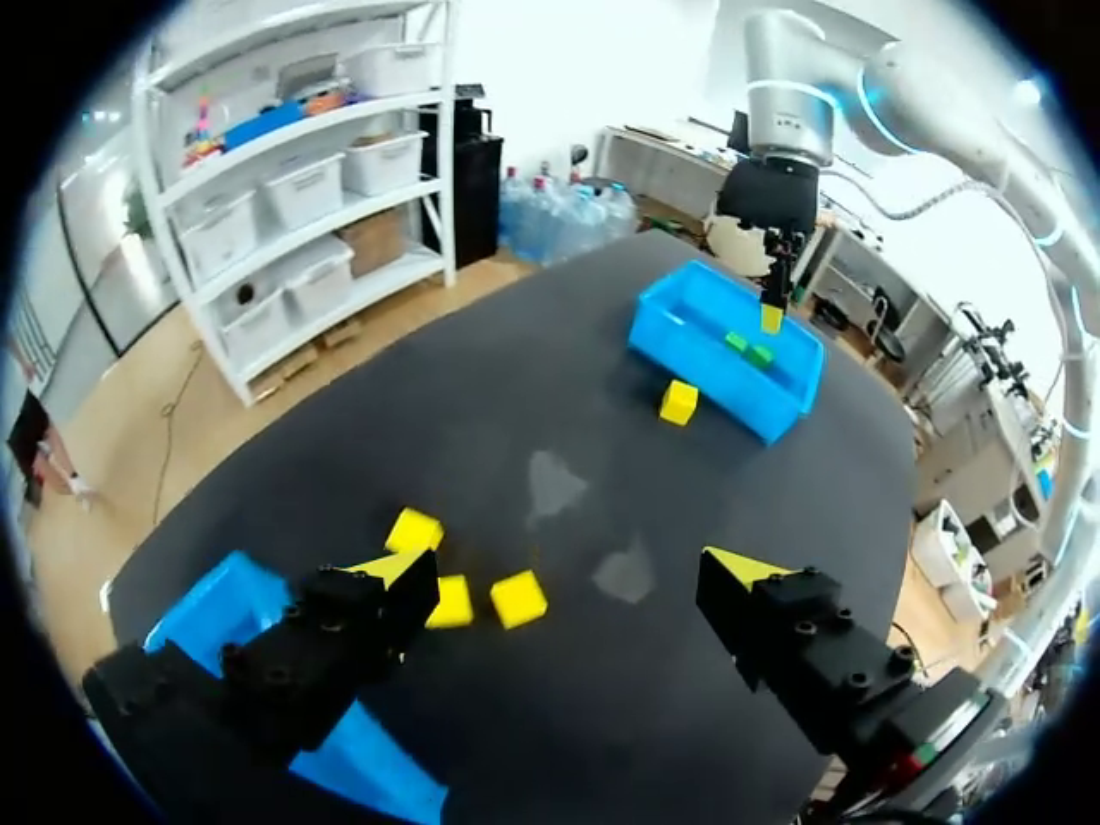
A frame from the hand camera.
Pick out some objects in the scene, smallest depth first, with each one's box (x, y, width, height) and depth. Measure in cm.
1. yellow cube: [426, 576, 47, 53]; 21.6 cm
2. yellow cube: [490, 571, 58, 60]; 22.8 cm
3. yellow cube: [385, 507, 58, 46]; 24.4 cm
4. yellow cube: [660, 380, 38, 46]; 35.7 cm
5. green cube: [746, 345, 29, 25]; 42.2 cm
6. blue plastic bin: [629, 261, 196, 184]; 48.2 cm
7. white storage bin: [263, 153, 81, 77]; 79.8 cm
8. white storage bin: [344, 131, 82, 65]; 98.2 cm
9. white storage bin: [280, 235, 74, 85]; 109.1 cm
10. cardboard box: [337, 210, 69, 67]; 128.3 cm
11. white metal shelf: [239, 244, 206, 138]; 146.8 cm
12. plastic water bottle: [498, 167, 33, 84]; 156.2 cm

